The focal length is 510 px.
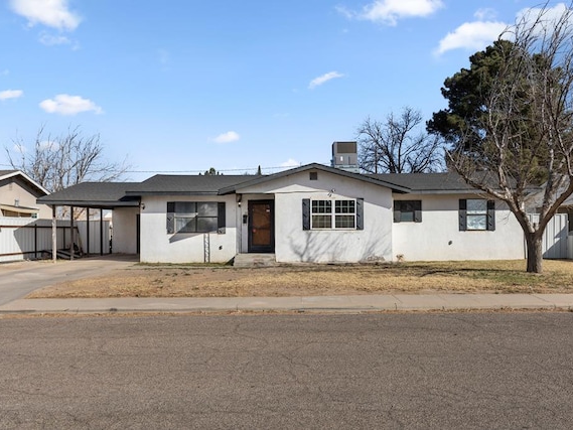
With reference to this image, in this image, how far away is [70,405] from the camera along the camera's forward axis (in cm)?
490

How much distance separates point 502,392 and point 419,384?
820 mm

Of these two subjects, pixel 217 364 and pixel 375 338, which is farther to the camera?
pixel 375 338

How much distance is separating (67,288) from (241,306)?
5363mm

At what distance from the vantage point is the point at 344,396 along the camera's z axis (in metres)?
5.11

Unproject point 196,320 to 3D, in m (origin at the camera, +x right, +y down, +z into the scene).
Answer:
(-1.65, 1.95, 9.35)

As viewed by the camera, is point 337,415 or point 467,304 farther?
point 467,304

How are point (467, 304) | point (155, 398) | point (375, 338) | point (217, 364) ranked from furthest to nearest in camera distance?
1. point (467, 304)
2. point (375, 338)
3. point (217, 364)
4. point (155, 398)

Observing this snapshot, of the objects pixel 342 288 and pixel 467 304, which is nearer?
pixel 467 304

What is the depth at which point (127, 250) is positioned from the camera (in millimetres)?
26852

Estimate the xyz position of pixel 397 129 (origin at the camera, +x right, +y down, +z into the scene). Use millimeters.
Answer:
(10193, -7872, 46615)

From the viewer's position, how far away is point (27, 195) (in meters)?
28.8

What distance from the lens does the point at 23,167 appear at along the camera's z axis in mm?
43962

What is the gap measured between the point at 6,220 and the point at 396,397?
20.9 m

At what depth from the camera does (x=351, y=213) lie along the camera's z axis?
20.1 meters

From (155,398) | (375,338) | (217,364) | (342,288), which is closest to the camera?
(155,398)

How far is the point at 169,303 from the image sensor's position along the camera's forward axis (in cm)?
1088

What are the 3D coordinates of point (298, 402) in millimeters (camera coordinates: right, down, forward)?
(118, 1829, 4949)

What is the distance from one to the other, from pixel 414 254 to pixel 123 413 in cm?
1802

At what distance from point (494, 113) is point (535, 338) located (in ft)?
37.6

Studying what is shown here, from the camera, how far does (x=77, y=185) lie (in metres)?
25.3

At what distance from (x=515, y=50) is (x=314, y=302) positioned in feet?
34.5

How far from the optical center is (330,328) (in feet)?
27.8
